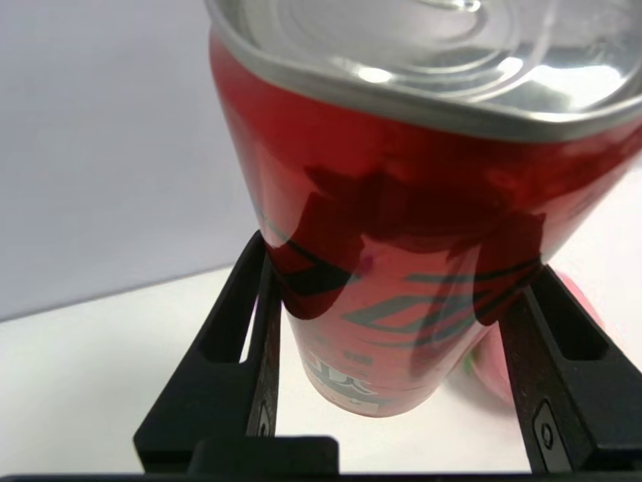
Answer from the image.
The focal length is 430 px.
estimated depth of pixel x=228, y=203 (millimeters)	405
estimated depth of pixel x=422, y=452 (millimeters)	334
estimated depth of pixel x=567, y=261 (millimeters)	455
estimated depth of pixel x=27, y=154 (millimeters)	321
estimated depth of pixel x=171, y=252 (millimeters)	428
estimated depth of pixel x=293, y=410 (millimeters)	362
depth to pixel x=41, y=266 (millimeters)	395
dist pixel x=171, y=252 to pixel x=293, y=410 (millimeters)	191
